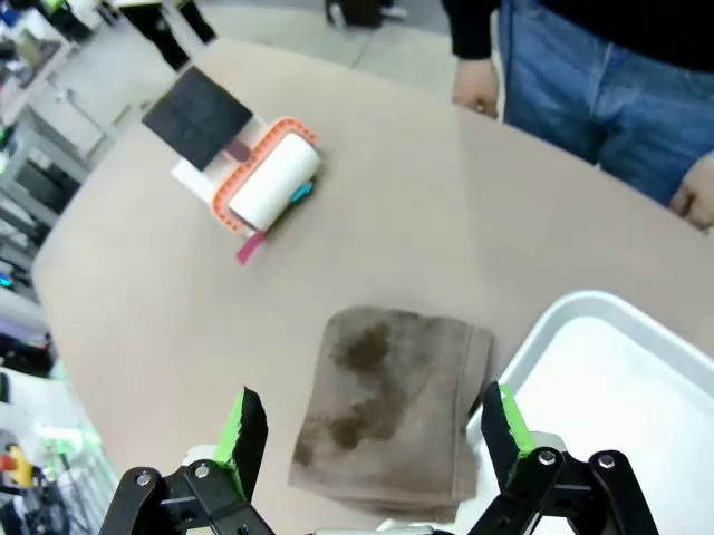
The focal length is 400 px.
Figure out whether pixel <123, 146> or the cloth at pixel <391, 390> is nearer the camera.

The nearer one is the cloth at pixel <391, 390>.

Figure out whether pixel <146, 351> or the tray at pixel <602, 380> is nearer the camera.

The nearer one is the tray at pixel <602, 380>.

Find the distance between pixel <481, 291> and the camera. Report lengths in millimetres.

Its depth is about 344 mm.

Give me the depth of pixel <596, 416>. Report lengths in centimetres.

The depth is 27.1 cm.

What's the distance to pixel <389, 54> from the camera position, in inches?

Around 67.4 in.

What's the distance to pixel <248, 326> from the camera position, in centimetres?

It's roughly 40.7 cm from the lens.

